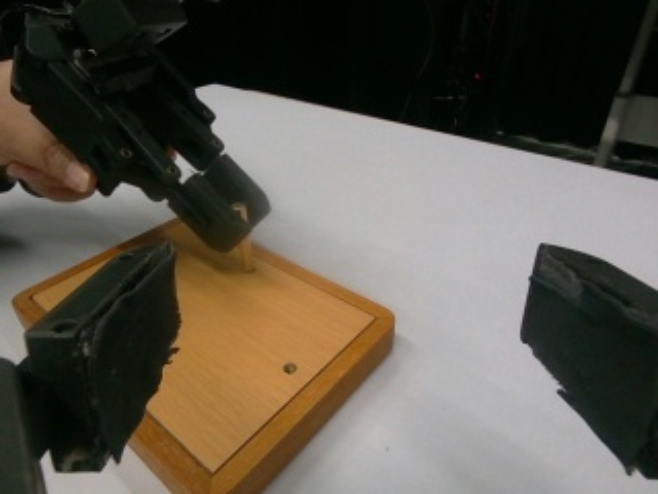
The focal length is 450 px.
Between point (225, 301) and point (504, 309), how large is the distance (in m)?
0.155

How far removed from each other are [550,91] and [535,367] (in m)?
1.775

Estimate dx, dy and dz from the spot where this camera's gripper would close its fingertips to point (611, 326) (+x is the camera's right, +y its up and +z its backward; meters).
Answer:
(0.043, -0.006, 0.039)

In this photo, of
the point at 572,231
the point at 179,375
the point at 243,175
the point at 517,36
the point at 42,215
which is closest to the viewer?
the point at 179,375

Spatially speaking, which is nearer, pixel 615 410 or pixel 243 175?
pixel 615 410

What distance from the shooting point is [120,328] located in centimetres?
6.9

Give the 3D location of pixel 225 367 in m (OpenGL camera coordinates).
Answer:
(-0.045, -0.052, -0.193)

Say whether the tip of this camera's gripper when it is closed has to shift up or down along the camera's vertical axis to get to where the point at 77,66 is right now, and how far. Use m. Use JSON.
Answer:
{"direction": "up", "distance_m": 0.086}

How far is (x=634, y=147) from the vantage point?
5.317ft

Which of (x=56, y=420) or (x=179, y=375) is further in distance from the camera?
(x=179, y=375)

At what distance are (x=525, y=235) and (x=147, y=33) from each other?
0.877 feet

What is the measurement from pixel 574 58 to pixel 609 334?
1.891 m

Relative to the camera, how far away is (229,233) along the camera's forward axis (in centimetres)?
22.2

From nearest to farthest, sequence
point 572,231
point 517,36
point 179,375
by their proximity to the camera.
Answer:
point 179,375 → point 572,231 → point 517,36

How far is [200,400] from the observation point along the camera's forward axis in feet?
0.584

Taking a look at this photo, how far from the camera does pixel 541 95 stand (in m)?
1.727

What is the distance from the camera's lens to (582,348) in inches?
3.18

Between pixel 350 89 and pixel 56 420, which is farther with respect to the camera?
pixel 350 89

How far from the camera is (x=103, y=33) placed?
0.184 metres

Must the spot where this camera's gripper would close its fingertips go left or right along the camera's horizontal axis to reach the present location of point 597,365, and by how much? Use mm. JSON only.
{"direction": "right", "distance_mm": 43}

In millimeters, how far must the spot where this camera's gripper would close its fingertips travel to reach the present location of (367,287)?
164

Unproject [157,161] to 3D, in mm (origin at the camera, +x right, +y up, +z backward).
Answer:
(-81, 40, -206)

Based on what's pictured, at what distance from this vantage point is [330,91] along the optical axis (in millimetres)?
1636

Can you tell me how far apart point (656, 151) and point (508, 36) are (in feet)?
2.237

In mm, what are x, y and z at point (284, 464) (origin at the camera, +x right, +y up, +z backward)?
(-17, -85, -173)

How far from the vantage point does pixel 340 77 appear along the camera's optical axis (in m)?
1.607

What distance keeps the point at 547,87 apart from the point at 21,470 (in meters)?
1.963
